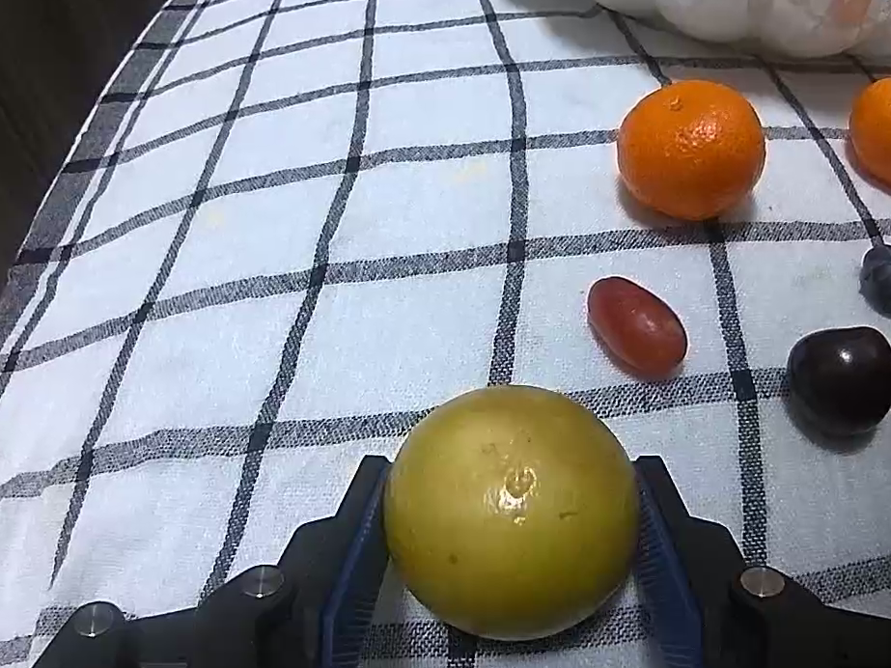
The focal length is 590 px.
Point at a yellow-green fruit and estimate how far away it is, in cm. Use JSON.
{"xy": [509, 500], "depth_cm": 8.7}
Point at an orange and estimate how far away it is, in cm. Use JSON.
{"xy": [691, 143], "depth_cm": 15.7}
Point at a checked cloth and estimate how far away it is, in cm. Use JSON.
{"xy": [337, 200], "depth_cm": 19.3}
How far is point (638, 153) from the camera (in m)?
0.164
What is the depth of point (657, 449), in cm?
13.5
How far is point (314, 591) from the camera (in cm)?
7.3
